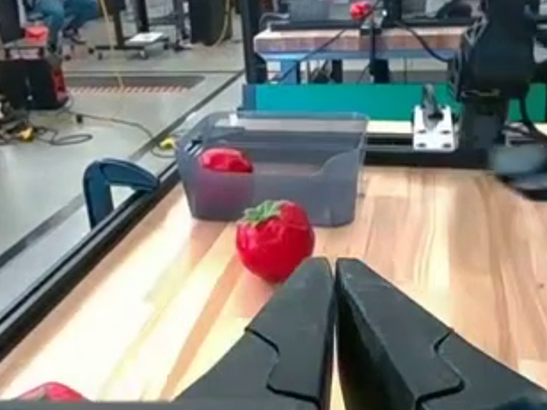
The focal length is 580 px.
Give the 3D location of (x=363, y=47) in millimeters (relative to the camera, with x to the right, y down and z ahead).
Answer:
(272, -479, 1725)

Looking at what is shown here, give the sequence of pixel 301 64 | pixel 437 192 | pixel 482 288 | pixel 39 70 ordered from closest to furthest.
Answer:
pixel 482 288
pixel 437 192
pixel 301 64
pixel 39 70

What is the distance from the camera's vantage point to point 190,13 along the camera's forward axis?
5.83m

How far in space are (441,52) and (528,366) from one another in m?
1.42

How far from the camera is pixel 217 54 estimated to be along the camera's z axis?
5900 millimetres

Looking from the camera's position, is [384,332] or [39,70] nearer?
[384,332]

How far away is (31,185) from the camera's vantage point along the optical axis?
318.0 cm

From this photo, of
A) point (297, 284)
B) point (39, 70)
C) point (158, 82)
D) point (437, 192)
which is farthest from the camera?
point (158, 82)

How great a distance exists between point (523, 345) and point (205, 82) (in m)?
4.78

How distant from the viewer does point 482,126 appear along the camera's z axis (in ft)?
2.23

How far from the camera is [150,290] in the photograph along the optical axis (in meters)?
0.50

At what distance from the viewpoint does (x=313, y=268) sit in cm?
9.9

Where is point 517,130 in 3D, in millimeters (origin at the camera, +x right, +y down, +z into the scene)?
(293, -90, 680)

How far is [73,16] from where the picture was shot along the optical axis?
4.95 m

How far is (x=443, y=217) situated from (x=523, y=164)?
26.2cm

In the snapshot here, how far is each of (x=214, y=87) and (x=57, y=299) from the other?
446.6 centimetres

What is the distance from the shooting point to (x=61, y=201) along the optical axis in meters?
2.95

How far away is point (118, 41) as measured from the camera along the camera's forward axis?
18.644 ft

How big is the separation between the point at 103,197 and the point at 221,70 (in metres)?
4.76

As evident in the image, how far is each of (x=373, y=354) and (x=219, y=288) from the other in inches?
16.94

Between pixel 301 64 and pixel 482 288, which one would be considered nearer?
pixel 482 288

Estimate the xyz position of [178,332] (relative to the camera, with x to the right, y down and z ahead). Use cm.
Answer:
(-7.2, 9.8, 44.5)

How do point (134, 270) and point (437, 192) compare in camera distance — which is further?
point (437, 192)
